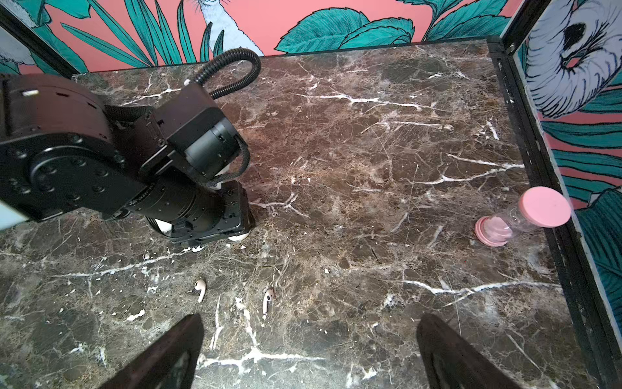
The axial distance from the jaws to the pink hourglass at [524, 216] is 0.15 m.
The axial distance from the jaws to the earbuds at [201, 287] is 0.20 m.
The side-to-side move that centers the gripper on the pink hourglass at [524, 216] is 0.25 m right.
The earbuds at [201, 287] lies to the gripper's left.
